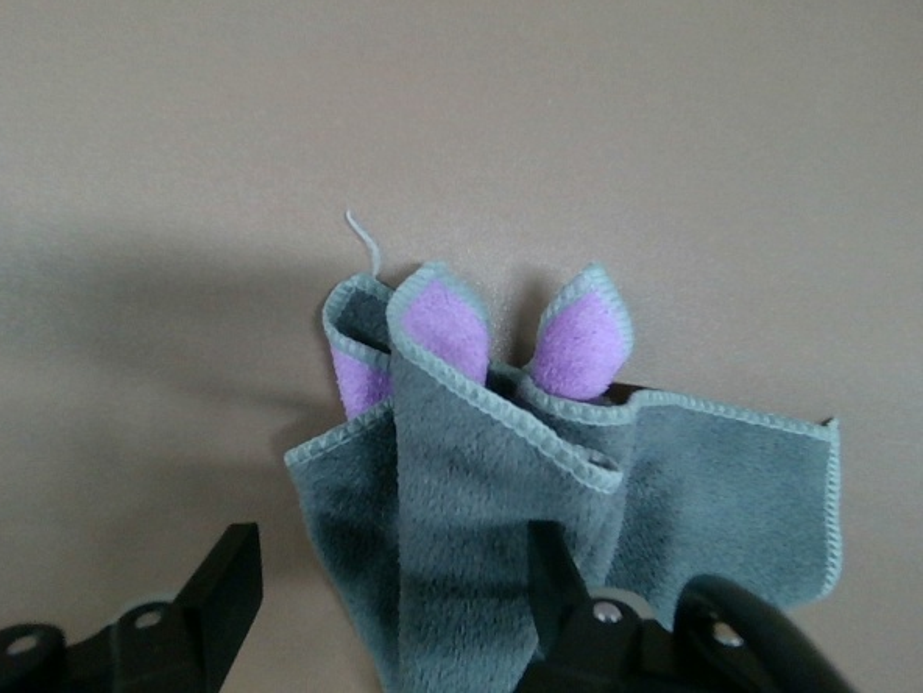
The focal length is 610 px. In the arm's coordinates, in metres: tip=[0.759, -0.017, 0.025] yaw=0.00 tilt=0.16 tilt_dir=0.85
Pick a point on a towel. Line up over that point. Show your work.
Towel: at (549, 492)
Going straight down, the gripper lands at: (385, 525)
Error right in the image: about 0.038 m
Error up in the image: about 0.017 m
Image right, in the arm's axes = (cos(yaw), sin(yaw)) = (cos(0.00), sin(0.00)) = (1.000, 0.000)
Image up, in the arm's axes = (-sin(yaw), cos(yaw)) = (0.000, 1.000)
Move = error right * image right + error up * image up = 0.038 * (1.000, 0.000) + 0.017 * (0.000, 1.000) = (0.038, 0.017) m
Target = tip + move = (0.759, -0.017) + (0.038, 0.017) = (0.797, 0.000) m
Length of the move = sqrt(0.038^2 + 0.017^2) = 0.042 m
Lined up before the move (within 0.02 m)? 0.042 >= 0.02, so no
